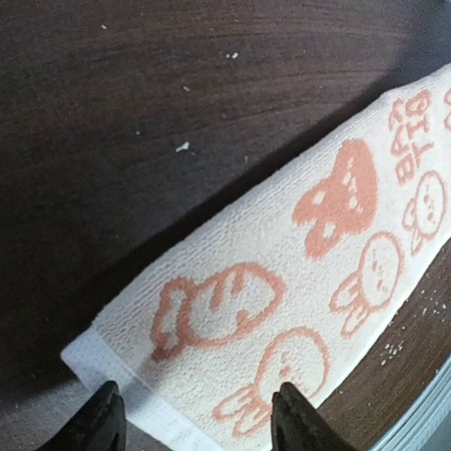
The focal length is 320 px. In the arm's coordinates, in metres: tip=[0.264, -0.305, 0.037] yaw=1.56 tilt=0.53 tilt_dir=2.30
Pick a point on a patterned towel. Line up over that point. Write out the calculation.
Patterned towel: pixel (286, 287)
Going straight down, the gripper lands at: (173, 367)
Gap right in the image: about 0.052 m
Gap up in the image: about 0.028 m
Image right, in the arm's axes = (cos(yaw), sin(yaw)) = (cos(1.56), sin(1.56)) = (0.011, 1.000)
Image up, in the arm's axes = (-sin(yaw), cos(yaw)) = (-1.000, 0.011)
Move = gap right * image right + gap up * image up = 0.052 * (0.011, 1.000) + 0.028 * (-1.000, 0.011) = (-0.027, 0.052) m
Goal = tip + move = (0.264, -0.305) + (-0.027, 0.052) = (0.237, -0.253) m
Distance to move = sqrt((-0.027)^2 + 0.052^2) = 0.059 m
Lined up already (within 0.02 m)? 0.059 >= 0.02, so no
